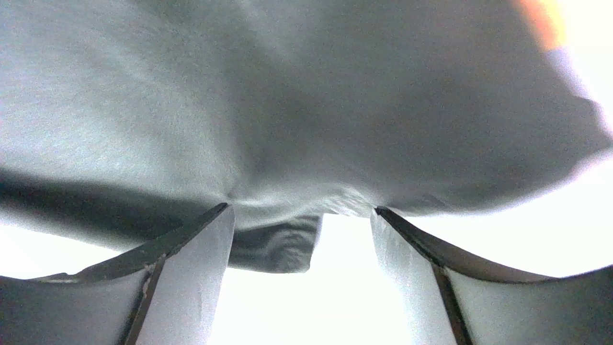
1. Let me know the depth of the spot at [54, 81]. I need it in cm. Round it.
9 cm.
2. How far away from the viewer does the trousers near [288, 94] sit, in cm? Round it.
10 cm.
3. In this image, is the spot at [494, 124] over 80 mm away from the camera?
Yep.
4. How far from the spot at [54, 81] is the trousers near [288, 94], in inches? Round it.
3 in.
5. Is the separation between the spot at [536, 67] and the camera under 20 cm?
Yep.
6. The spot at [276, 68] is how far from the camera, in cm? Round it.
9 cm.
